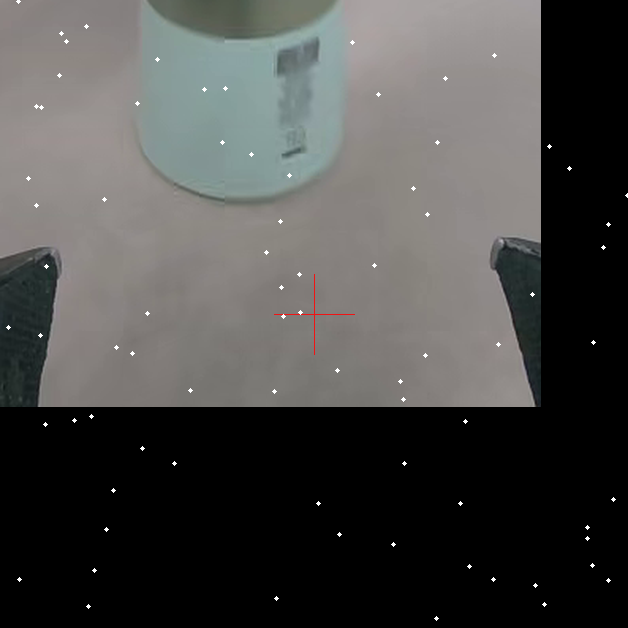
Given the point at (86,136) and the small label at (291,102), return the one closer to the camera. The small label at (291,102)
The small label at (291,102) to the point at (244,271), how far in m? Approximately 0.057 metres
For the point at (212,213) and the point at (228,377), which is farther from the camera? The point at (212,213)
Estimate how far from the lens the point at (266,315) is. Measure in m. Approximately 0.195 metres
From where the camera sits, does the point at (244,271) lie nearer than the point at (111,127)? Yes
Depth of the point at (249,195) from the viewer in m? Approximately 0.222 metres
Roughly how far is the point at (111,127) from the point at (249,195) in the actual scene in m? Approximately 0.063 metres
